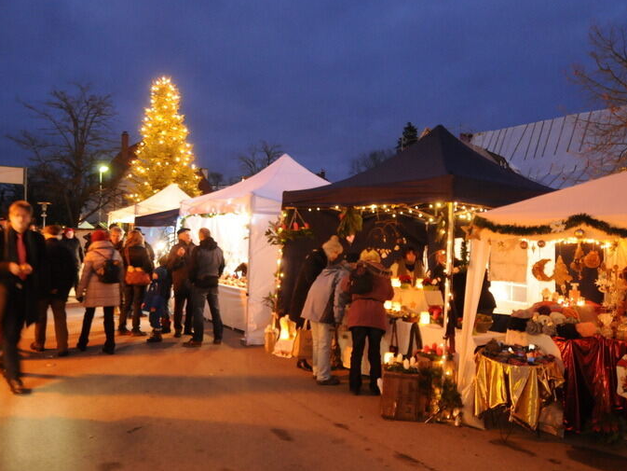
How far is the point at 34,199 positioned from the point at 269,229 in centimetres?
2829

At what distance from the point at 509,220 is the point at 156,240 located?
15534 mm

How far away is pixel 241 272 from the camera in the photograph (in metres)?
10.8

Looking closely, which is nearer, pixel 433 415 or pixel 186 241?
pixel 433 415

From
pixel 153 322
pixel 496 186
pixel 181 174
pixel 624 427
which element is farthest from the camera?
pixel 181 174

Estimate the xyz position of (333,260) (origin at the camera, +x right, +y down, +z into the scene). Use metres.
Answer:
(0.25, 0.31, 6.62)

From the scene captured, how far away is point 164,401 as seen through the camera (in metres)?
5.33

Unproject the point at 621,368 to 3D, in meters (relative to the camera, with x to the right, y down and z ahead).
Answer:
(2.75, 1.19, 4.84)

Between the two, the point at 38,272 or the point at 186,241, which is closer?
the point at 38,272

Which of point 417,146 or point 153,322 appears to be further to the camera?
point 153,322

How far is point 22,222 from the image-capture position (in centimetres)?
526

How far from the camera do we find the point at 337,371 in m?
7.18

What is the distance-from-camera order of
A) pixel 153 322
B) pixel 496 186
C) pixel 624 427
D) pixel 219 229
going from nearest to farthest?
pixel 624 427, pixel 496 186, pixel 153 322, pixel 219 229

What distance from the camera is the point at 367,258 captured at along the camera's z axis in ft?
19.6

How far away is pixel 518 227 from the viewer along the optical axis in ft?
16.0

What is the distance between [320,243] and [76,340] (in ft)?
13.4

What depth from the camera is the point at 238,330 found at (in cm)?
985

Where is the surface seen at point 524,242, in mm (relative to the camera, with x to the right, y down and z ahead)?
(2063, 73, 5289)

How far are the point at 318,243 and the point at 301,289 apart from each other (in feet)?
5.23

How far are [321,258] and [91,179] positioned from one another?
23400 mm

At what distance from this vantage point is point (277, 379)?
21.4 feet

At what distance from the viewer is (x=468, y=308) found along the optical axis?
5151 millimetres

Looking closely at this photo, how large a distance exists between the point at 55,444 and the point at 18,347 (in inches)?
60.8
